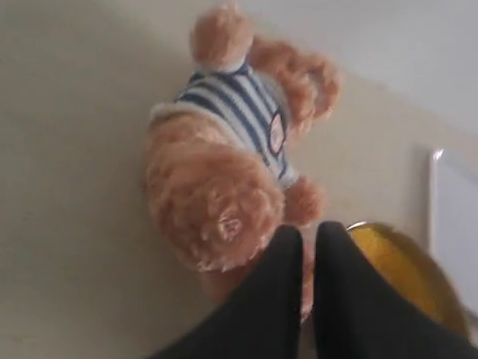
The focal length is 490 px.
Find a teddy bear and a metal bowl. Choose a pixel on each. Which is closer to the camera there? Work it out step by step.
Teddy bear: at (224, 185), depth ≈ 25.0 cm
Metal bowl: at (434, 288), depth ≈ 43.5 cm
Comparison: 25.0 < 43.5
Closer: teddy bear
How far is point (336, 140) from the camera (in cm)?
58.5
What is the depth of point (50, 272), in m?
0.312
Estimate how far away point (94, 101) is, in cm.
41.4
